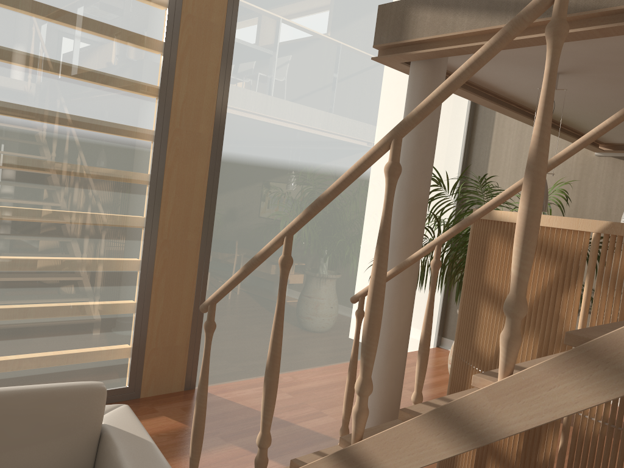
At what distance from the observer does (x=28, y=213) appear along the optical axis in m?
3.25

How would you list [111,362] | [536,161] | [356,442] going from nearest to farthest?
[536,161] → [356,442] → [111,362]

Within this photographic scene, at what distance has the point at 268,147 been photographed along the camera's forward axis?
175 inches

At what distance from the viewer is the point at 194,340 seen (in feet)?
13.7

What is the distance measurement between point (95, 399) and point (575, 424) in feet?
6.31

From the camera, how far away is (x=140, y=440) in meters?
2.09

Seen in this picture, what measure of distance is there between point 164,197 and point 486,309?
2.34 m

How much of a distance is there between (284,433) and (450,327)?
3.44 m

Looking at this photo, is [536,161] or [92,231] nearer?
[536,161]

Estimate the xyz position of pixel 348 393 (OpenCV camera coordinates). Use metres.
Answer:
(0.19, 0.85, 2.86)

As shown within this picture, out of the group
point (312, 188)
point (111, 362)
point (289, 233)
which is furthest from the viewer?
point (312, 188)

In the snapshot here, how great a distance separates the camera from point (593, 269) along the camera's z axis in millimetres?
2157

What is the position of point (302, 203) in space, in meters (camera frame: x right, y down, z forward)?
(-0.08, -0.27, 4.77)

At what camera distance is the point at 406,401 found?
179 inches

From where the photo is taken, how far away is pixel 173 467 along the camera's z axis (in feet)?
9.94

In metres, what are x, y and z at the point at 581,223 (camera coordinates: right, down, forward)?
(1.10, -0.04, 2.20)

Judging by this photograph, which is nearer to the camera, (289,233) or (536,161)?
(536,161)

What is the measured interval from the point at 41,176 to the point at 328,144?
2.45 metres

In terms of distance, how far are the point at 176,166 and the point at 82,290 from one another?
106 centimetres

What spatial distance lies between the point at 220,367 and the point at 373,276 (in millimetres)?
3119

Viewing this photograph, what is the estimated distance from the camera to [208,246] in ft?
13.6

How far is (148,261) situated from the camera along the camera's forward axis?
383cm
